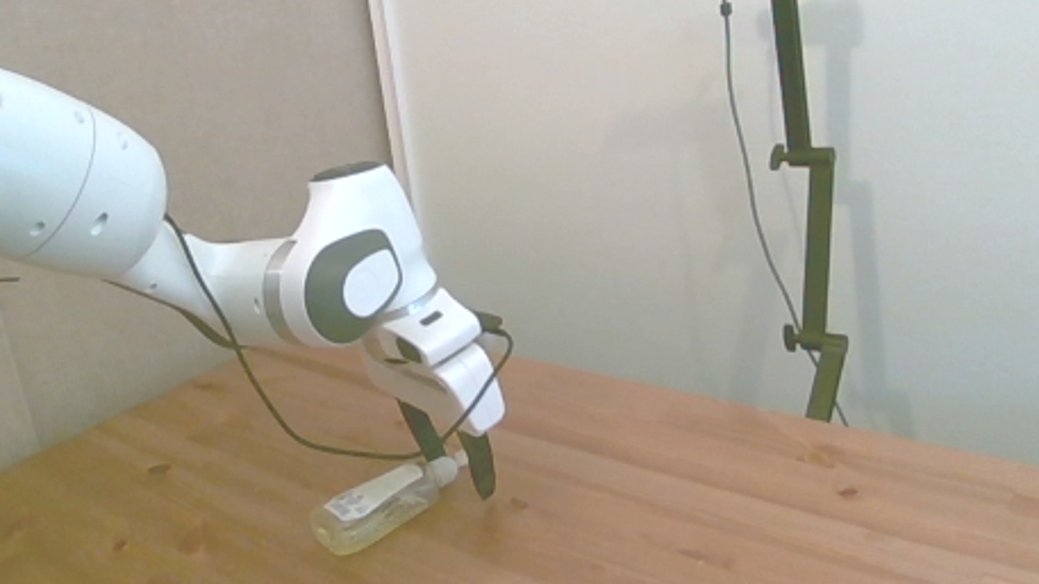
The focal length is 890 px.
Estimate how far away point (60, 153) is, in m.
0.524
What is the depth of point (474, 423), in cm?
78.8
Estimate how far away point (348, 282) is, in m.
0.719
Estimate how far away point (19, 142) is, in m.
0.507
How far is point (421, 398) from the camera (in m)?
0.859
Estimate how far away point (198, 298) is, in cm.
75.5
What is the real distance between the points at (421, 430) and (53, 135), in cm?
52.4
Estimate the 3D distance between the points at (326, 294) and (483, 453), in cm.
25.2
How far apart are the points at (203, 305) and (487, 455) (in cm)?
30.4
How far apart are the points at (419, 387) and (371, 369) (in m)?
0.098
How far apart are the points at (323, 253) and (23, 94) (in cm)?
26.5
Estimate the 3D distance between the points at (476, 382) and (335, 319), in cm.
15.1
